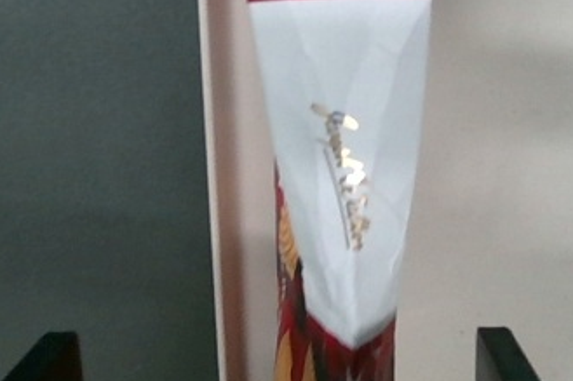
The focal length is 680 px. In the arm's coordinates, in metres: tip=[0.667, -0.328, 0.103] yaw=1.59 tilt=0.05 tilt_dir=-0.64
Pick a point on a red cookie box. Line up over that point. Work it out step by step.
Red cookie box: pixel (338, 218)
Where the gripper would land: (277, 316)
Offset right in the picture ~ 0.017 m
Offset up in the picture ~ 0.039 m
Picture right, in the arm's axes = (cos(yaw), sin(yaw)) = (cos(1.59), sin(1.59)) = (-0.019, 1.000)
Picture up, in the arm's axes = (-sin(yaw), cos(yaw)) = (-1.000, -0.019)
Move = offset right * picture right + offset up * picture up = 0.017 * (-0.019, 1.000) + 0.039 * (-1.000, -0.019) = (-0.039, 0.016) m
New position = tip + move = (0.667, -0.328) + (-0.039, 0.016) = (0.628, -0.312) m
Distance to move = sqrt((-0.039)**2 + 0.016**2) = 0.042 m
Lined up before the move (within 0.02 m)? 0.042 >= 0.02, so no
